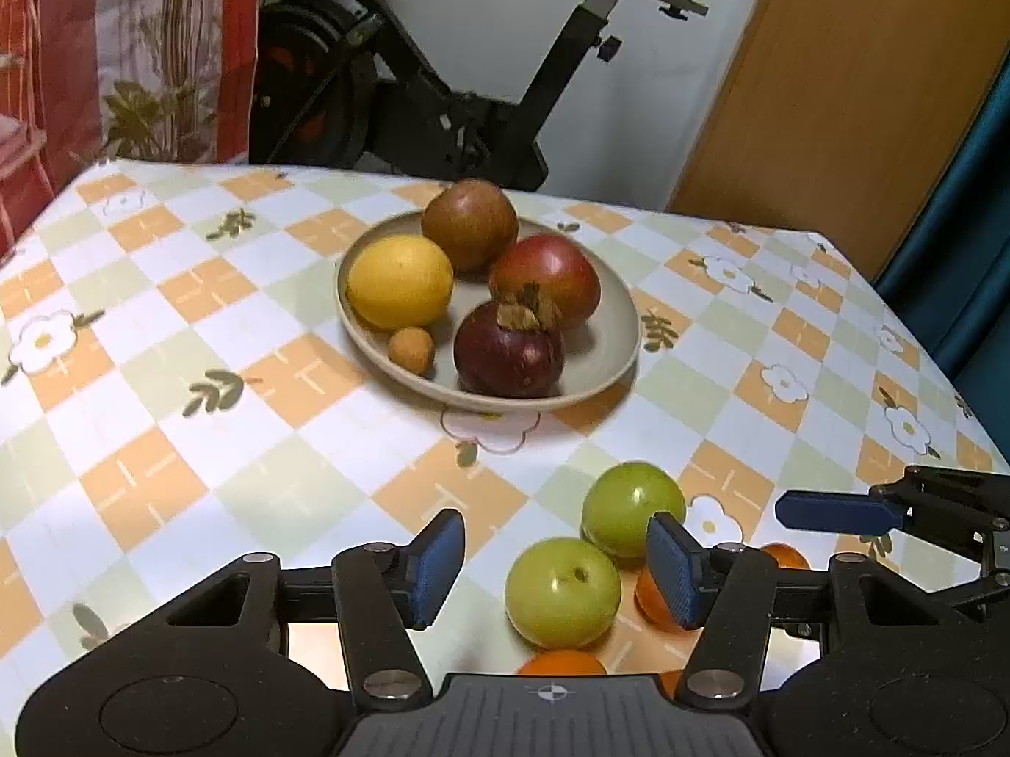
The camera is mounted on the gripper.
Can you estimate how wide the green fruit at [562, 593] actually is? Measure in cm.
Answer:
4.5 cm
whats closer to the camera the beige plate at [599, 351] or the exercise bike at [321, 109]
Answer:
The beige plate
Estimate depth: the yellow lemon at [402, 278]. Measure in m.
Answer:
0.278 m
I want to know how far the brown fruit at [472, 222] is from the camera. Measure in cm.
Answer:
33.4 cm
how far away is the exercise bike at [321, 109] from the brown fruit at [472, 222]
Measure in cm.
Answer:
93.3 cm
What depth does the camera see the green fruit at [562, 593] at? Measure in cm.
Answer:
19.5 cm
